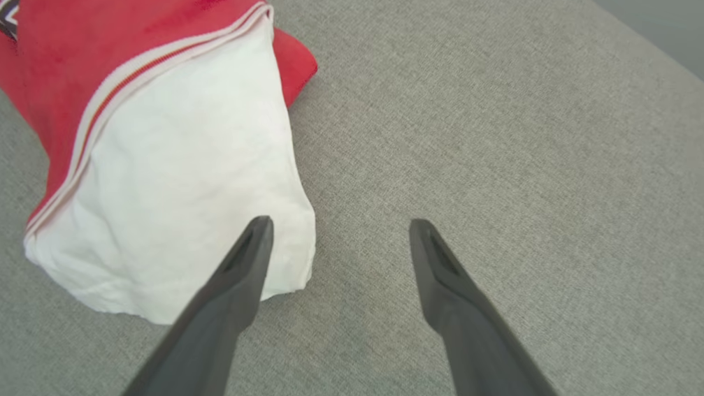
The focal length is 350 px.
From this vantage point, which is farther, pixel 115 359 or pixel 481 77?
pixel 481 77

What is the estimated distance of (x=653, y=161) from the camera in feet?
0.768

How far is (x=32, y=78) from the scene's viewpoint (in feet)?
0.505

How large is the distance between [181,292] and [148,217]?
3.3cm

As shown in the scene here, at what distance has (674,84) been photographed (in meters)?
0.262

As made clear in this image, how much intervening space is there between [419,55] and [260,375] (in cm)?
21.1

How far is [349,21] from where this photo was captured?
0.733 feet

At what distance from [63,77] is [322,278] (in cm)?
16.0

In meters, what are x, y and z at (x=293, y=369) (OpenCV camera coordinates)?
(-0.030, 0.088, 0.175)

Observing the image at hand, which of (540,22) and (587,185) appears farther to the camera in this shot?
(540,22)

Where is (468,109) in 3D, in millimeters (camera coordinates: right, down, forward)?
(73, -56, 220)

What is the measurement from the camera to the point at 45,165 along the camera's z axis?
182mm

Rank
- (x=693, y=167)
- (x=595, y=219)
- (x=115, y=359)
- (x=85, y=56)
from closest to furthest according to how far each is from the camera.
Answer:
1. (x=85, y=56)
2. (x=115, y=359)
3. (x=595, y=219)
4. (x=693, y=167)

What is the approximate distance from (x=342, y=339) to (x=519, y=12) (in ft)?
0.831

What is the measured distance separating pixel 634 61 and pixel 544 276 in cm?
18.6

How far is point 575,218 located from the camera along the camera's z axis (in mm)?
213

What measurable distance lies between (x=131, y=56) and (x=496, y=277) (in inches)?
8.32

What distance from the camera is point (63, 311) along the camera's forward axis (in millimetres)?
171

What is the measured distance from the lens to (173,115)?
13.4cm

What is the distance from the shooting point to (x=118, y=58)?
13.9 centimetres

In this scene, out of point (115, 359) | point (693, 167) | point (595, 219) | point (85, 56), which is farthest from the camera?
point (693, 167)

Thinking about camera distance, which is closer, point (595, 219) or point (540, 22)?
point (595, 219)

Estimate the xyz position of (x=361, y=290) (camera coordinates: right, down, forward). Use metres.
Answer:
(0.005, 0.050, 0.186)
